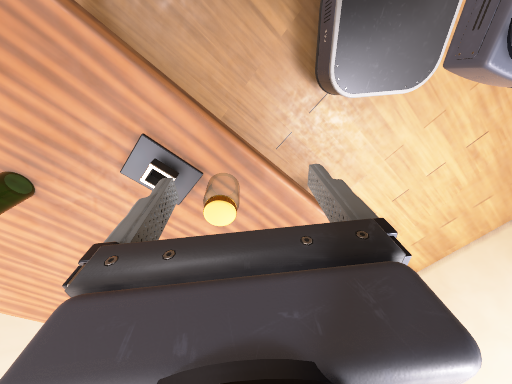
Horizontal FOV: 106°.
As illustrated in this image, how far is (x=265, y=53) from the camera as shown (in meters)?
0.96

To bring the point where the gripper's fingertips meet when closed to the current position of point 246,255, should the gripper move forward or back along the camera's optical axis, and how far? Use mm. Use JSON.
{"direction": "back", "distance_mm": 96}

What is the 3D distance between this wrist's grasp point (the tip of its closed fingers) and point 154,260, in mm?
104

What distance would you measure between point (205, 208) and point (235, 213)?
52 mm

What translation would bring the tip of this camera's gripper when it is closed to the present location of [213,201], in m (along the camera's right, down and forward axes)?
(-0.060, 0.025, 0.159)

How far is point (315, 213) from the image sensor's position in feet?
1.58

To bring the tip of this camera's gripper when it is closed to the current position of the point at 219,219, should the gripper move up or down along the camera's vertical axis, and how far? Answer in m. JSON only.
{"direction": "down", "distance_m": 0.058}

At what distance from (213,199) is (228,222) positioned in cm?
5.2

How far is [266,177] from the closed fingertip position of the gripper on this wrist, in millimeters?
259

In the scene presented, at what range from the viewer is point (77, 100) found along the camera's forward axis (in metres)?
0.32

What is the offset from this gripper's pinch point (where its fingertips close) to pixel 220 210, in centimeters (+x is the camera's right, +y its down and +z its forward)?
(-5.0, 4.1, 17.0)

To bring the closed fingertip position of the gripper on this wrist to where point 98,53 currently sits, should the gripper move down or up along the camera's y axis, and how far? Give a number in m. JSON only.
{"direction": "up", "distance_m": 0.199}

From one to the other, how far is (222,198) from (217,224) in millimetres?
53

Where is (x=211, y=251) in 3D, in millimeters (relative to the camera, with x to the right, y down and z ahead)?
(-16, 22, 70)

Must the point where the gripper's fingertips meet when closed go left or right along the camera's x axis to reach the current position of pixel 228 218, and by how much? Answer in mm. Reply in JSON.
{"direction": "left", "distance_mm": 38}

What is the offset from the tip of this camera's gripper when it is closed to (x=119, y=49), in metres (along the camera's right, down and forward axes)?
(-0.194, -0.205, 0.128)

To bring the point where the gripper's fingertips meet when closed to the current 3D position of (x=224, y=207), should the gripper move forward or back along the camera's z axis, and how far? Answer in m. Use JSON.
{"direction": "forward", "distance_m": 0.167}

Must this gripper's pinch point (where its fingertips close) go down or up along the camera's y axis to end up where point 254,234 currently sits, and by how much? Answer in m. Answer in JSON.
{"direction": "down", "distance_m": 0.026}

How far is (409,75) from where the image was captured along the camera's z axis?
83.2 centimetres

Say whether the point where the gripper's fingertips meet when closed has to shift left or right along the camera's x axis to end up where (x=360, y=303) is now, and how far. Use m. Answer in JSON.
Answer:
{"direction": "right", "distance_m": 0.038}
